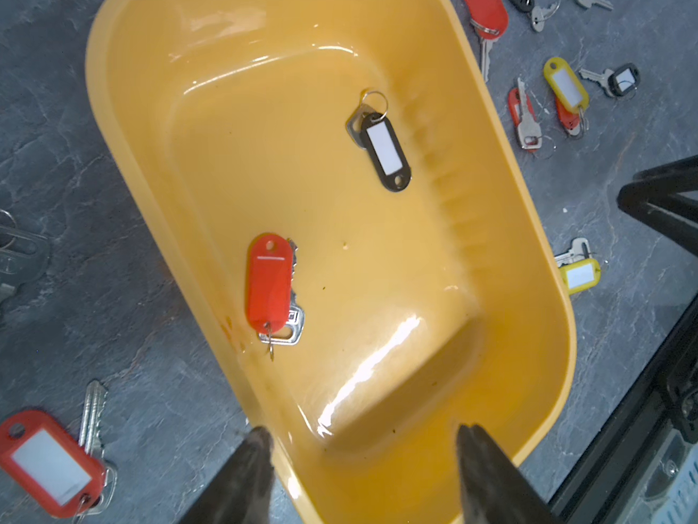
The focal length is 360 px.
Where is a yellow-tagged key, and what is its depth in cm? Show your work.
Location: (558, 72)
Endpoints: (550, 59), (581, 110)
Size in pixels = sqrt((581 - 550)^2 + (110 - 59)^2) = 60 px
True size ≈ 4.9 cm
Depth = focal length * true size / size in pixels = 360 * 4.9 / 60 = 29.4 cm
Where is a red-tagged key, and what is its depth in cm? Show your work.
Location: (36, 452)
Endpoints: (3, 422), (93, 505)
Size in pixels = sqrt((93 - 3)^2 + (505 - 422)^2) = 122 px
True size ≈ 5.0 cm
Depth = focal length * true size / size in pixels = 360 * 5.0 / 122 = 14.8 cm
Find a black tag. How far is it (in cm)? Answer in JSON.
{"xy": [380, 143], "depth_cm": 22.3}
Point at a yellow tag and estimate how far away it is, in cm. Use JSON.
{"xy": [579, 274], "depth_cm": 29.3}
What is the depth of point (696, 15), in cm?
41.1
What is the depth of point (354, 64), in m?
0.22
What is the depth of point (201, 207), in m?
0.18
